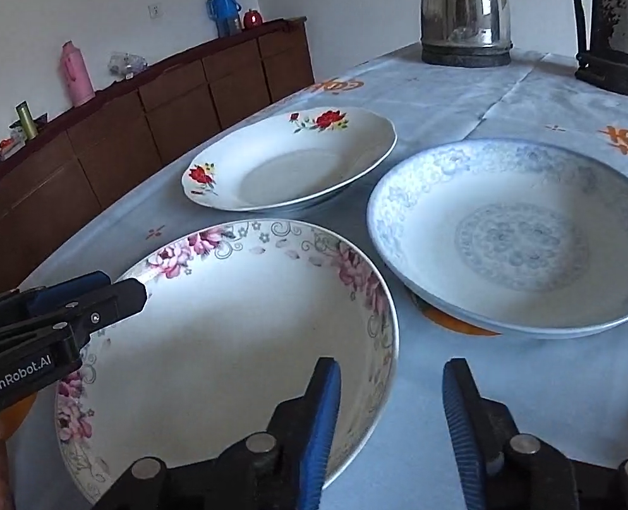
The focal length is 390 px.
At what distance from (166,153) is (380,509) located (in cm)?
205.8

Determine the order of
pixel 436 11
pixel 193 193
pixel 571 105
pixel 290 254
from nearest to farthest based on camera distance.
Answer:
pixel 290 254
pixel 193 193
pixel 571 105
pixel 436 11

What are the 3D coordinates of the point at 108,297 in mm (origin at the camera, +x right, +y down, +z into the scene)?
(-105, 20, 176)

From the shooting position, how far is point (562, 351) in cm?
14.8

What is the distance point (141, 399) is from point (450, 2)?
649 millimetres

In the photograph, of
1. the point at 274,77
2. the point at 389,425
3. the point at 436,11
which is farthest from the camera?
the point at 274,77

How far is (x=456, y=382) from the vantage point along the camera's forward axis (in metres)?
0.095

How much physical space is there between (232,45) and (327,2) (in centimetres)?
65.8

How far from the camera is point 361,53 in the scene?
2.143 meters

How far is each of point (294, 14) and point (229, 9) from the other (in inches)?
17.61

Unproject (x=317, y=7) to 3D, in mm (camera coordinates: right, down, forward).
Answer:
(-50, -1565, 2117)

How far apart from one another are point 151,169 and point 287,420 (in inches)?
80.39

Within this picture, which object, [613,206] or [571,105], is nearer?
[613,206]

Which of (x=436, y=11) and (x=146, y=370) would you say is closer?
(x=146, y=370)

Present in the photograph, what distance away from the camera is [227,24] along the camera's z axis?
7.157 ft

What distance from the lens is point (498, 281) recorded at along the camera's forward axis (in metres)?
0.186

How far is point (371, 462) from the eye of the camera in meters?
0.136

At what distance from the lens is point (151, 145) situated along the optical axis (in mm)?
1828

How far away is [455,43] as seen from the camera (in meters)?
0.531

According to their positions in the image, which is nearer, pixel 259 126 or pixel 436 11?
pixel 259 126

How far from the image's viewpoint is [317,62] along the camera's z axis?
2.399 m

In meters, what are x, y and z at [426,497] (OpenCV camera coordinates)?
(0.038, 0.090, 0.119)

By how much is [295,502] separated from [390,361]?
78 millimetres
